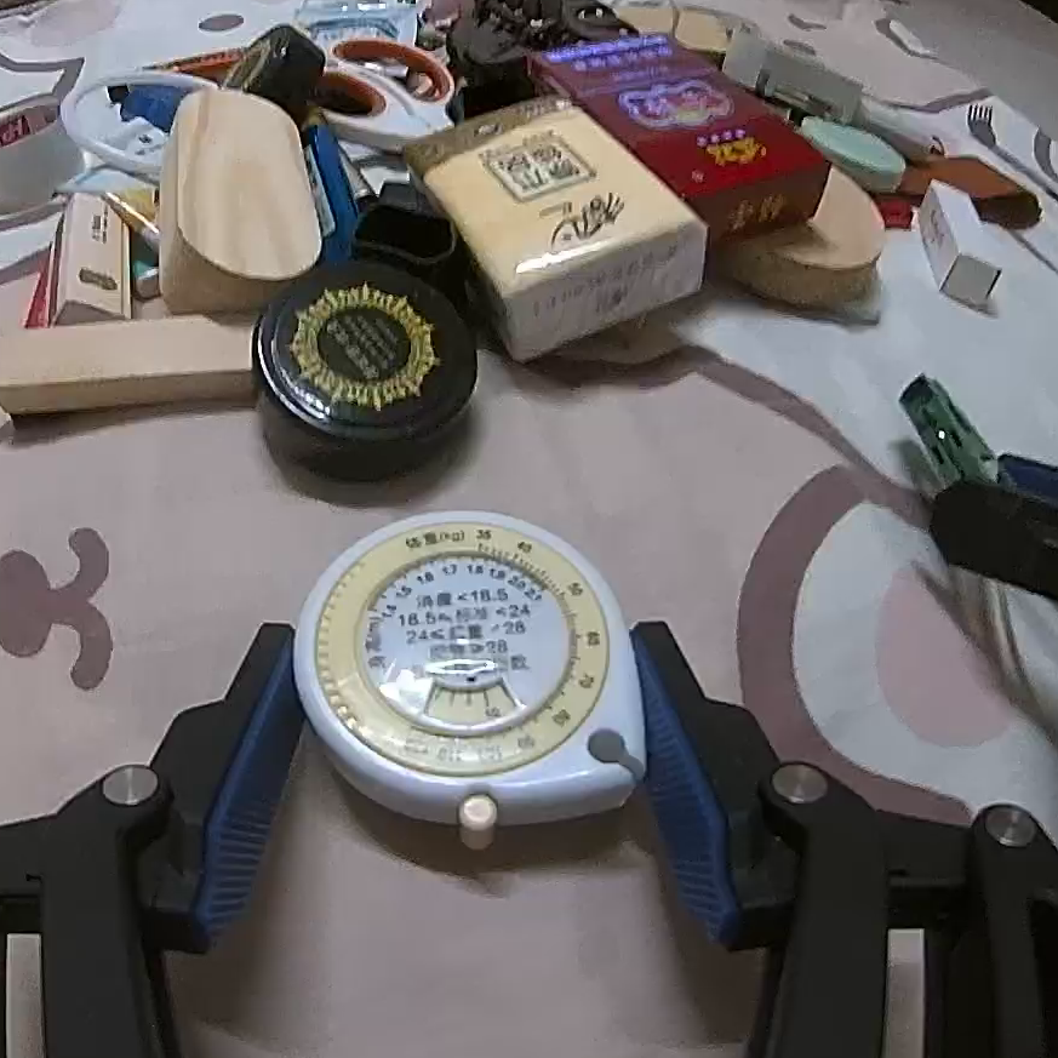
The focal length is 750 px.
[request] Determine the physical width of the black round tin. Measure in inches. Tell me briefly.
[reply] Roughly 1.9 inches.
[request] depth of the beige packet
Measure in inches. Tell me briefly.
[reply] I'd estimate 6.6 inches.
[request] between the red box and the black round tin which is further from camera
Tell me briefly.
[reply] That would be the red box.
